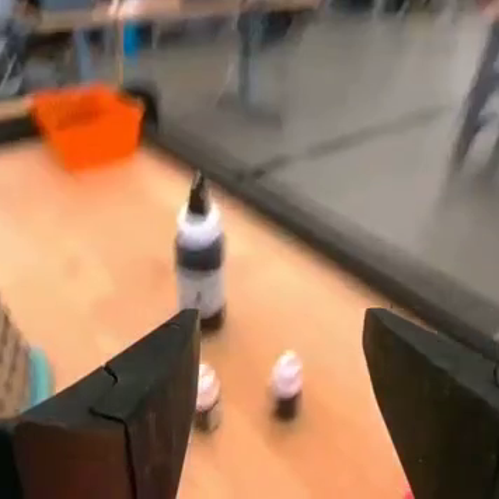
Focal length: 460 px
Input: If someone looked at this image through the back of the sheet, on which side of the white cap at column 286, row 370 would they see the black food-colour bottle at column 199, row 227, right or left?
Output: right
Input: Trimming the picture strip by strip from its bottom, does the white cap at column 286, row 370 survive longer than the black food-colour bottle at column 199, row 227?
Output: no
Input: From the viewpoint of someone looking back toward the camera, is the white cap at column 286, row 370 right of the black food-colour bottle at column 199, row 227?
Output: no
